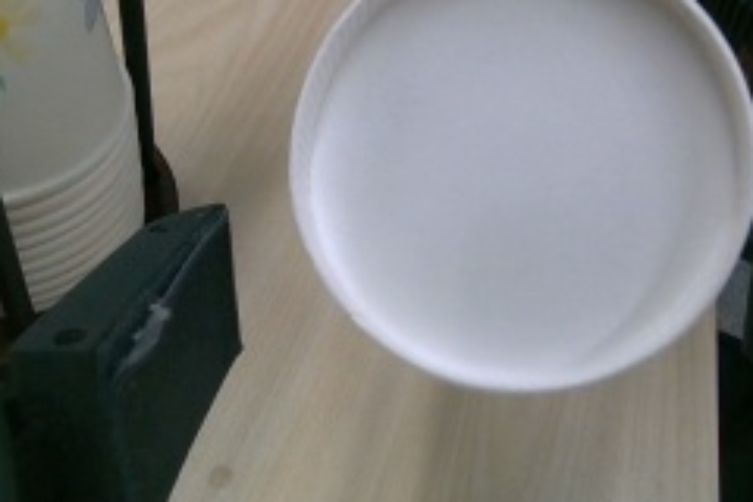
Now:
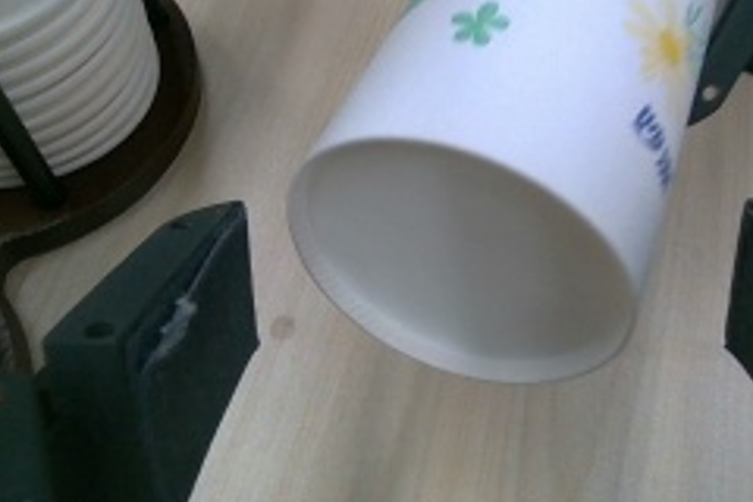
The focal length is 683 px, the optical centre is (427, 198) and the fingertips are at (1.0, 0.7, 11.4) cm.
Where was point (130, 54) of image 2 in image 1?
[123, 214]
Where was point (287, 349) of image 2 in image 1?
[220, 499]
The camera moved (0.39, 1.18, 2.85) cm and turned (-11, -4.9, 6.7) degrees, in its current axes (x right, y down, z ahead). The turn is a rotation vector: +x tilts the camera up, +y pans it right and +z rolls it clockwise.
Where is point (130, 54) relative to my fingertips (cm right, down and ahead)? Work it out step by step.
In image 1: (123, 214)
Lens distortion: small
With the camera's turn undone = (123, 214) rotated by (11, 4.9, -6.7) degrees = (184, 115)
Parallax in y = 115 - 54 = 61 px
Pixels from centre = 115 - 198 = -83 px
Depth = (focal length × move down - pixels from centre × move ahead) / parallax = (683 × 1.18 - (-83) × 2.85) / 61 = (805.94 - (-236.55)) / 61 = 1042.49 / 61 = 17.1 cm
Right of the camera = (x - centre x) × depth / focal length = (130 - 427) × 17.1 / 683 = -7.4 cm
Down from the camera = (y - centre y) × depth / focal length = (54 - 198) × 17.1 / 683 = -3.6 cm
Offset = (right, down, depth) - fingertips = (-7.4, -3.6, 17.1) - (1.0, 0.7, 11.4) = (-8.4, -4.3, 5.7) cm
Between the fingers? no
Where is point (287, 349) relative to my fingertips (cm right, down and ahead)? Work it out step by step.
In image 1: (220, 499)
Lens distortion: small
With the camera's turn undone = (220, 499) rotated by (11, 4.9, -6.7) degrees = (319, 366)
Parallax in x = 319 - 287 = 32 px
Pixels from centre = 319 - 427 = -108 px
Depth = (focal length × move right - pixels from centre × move ahead) / parallax = (683 × 0.39 - (-108) × 2.85) / 32 = (266.37 - (-307.8)) / 32 = 574.17 / 32 = 17.9 cm
Right of the camera = (x - centre x) × depth / focal length = (287 - 427) × 17.9 / 683 = -3.7 cm
Down from the camera = (y - centre y) × depth / focal length = (349 - 198) × 17.9 / 683 = 4.0 cm
Offset = (right, down, depth) - fingertips = (-3.7, 4.0, 17.9) - (1.0, 0.7, 11.4) = (-4.7, 3.3, 6.5) cm
Between the fingers? no
